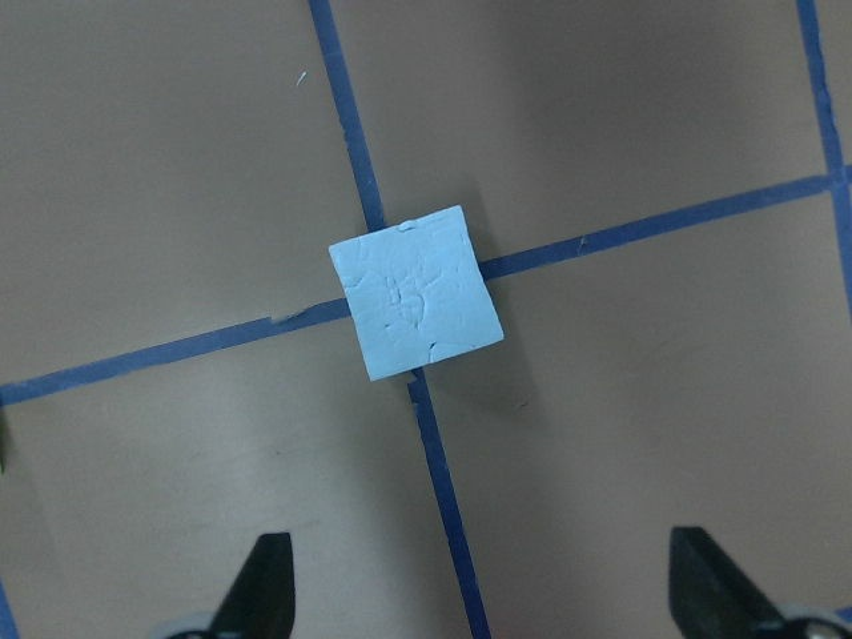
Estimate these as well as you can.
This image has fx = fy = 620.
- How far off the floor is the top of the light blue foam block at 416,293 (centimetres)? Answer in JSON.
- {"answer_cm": 6.0}
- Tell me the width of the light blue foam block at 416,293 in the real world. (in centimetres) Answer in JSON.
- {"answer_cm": 5.6}
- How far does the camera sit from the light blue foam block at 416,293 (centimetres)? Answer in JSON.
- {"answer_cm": 25.9}
